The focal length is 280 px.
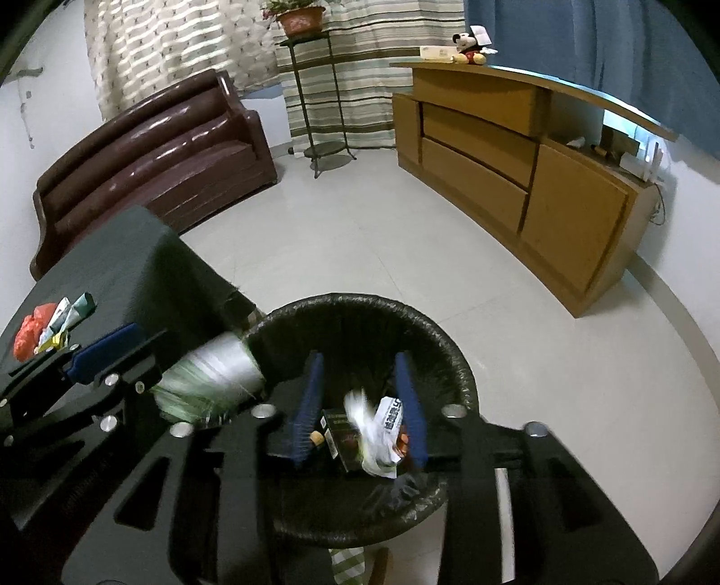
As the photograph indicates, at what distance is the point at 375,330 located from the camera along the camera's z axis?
0.939 feet

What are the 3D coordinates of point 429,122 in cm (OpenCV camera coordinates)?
(30.8, -77.0, 107.0)

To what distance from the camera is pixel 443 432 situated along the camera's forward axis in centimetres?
7.0

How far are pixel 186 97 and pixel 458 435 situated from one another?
2.355m

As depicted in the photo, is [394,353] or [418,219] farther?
[418,219]

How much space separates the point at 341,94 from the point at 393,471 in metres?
1.990

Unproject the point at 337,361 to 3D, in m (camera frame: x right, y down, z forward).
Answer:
(-0.027, 0.078, 0.304)

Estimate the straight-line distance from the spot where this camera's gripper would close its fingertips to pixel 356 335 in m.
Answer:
0.165

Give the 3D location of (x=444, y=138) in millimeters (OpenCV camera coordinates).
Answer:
(358, -661, 1030)

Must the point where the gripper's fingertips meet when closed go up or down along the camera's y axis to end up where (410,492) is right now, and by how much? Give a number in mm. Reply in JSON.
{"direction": "down", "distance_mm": 125}

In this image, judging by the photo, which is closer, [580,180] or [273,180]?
[580,180]

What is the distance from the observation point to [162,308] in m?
0.216

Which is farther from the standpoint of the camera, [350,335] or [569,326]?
[569,326]

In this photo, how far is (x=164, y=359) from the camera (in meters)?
0.101

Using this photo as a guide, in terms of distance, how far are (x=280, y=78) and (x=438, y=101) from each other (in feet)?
4.609

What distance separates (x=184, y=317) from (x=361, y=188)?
53.41 inches

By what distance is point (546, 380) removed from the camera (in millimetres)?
619

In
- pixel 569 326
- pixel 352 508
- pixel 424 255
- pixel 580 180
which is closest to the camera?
pixel 352 508

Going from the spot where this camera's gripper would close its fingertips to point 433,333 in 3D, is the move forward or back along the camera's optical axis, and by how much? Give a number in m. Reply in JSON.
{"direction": "forward", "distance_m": 0.114}

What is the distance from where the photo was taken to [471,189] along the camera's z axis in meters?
1.023

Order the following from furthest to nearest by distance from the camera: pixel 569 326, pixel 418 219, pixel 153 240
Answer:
pixel 418 219 → pixel 569 326 → pixel 153 240

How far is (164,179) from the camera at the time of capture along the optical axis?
136.2cm

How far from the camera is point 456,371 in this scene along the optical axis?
21.4cm

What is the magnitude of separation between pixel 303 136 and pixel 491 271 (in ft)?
5.567

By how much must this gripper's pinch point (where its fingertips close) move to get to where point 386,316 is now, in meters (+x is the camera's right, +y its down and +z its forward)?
(0.024, -0.012, 0.145)

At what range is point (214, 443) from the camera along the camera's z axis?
2.29 inches

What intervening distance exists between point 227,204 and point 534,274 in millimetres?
1754
